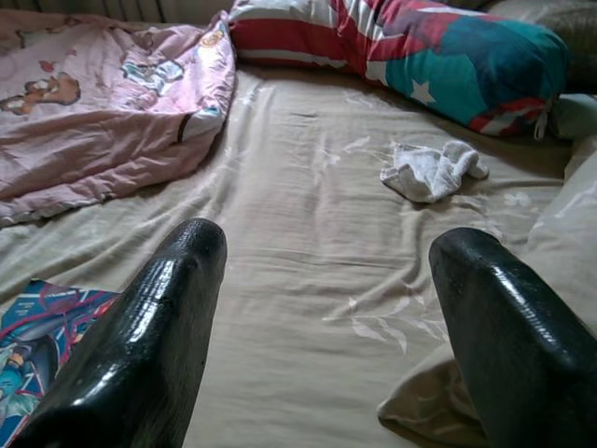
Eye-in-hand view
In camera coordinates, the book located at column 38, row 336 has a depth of 16.6 inches.
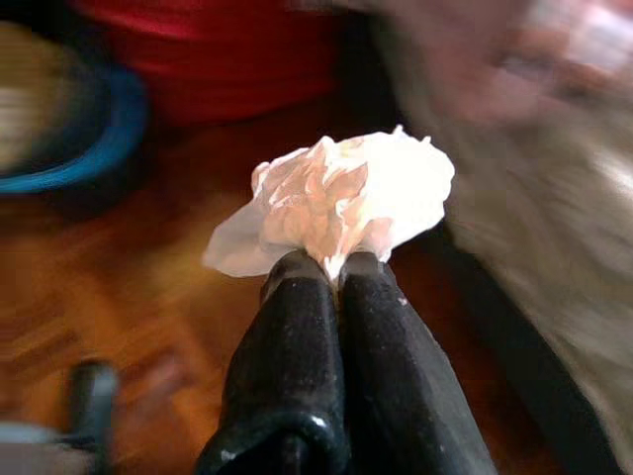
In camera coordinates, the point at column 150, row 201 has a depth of 32.2 inches.
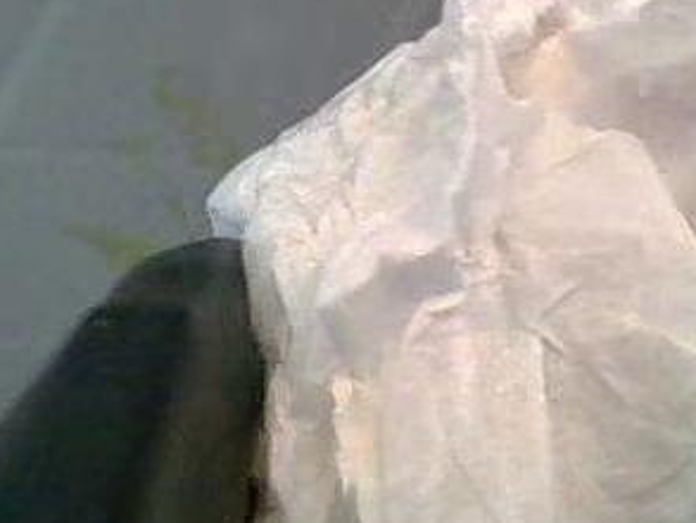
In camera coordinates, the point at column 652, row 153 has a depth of 3.3 inches.
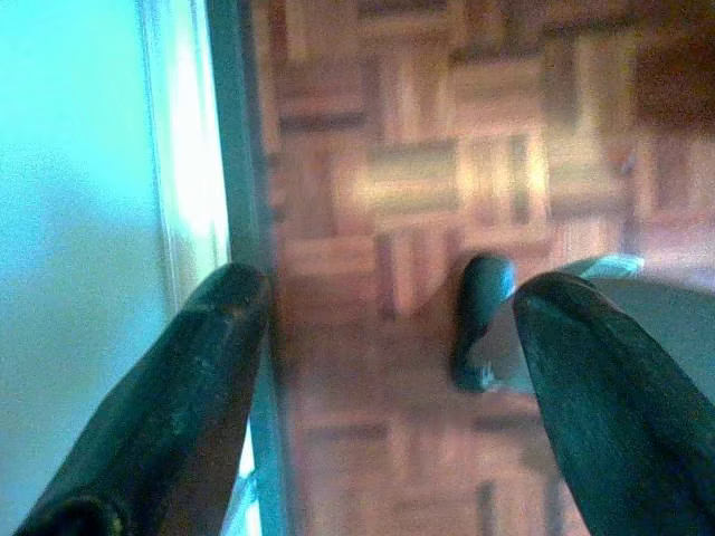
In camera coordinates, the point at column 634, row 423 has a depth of 2.5 inches.
